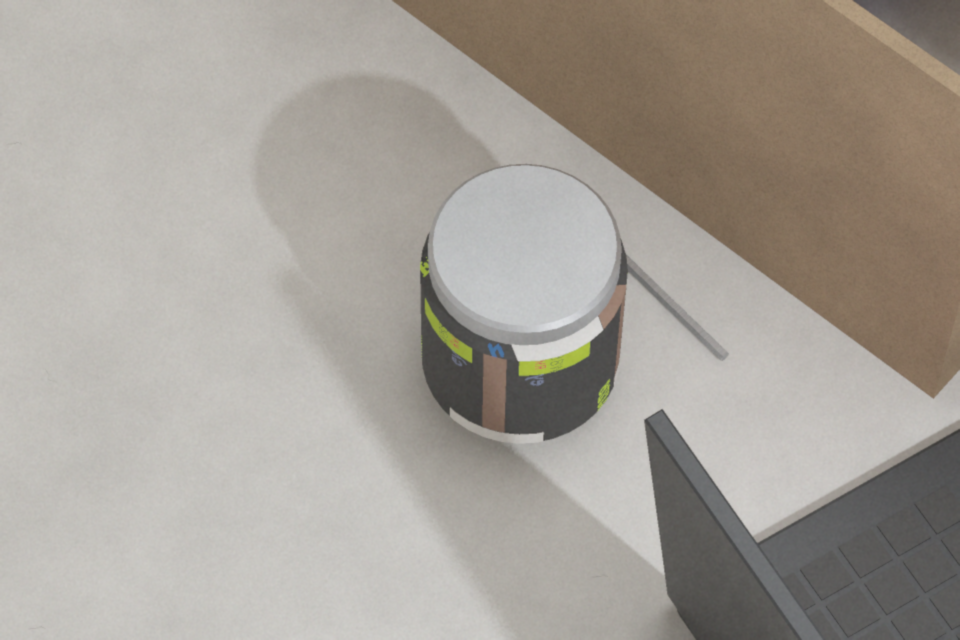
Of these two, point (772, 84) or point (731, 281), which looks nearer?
point (772, 84)

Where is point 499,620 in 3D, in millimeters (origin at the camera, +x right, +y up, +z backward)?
(8, -123, -1413)

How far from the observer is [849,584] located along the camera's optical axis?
55.44 inches

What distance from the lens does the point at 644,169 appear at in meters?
1.498

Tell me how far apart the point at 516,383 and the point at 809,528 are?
0.137 metres

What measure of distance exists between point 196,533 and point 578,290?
19.5 cm

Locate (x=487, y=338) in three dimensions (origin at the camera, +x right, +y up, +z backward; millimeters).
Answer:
(3, -7, -1374)

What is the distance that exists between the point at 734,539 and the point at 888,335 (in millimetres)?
255

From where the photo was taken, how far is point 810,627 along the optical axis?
1202 millimetres

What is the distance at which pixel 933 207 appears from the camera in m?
1.346

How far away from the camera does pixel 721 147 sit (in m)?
1.434

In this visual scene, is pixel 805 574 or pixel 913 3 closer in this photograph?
pixel 805 574

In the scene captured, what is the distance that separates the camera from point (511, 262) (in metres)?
1.376

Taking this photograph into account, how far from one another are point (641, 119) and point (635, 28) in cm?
6.4

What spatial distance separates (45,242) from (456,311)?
0.219 m

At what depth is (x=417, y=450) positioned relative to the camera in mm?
1449

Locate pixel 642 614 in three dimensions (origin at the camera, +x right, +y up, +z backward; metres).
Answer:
(0.067, -0.121, -1.415)

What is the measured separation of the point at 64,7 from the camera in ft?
5.090

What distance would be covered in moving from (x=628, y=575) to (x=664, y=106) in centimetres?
19.6

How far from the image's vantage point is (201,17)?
5.084 feet
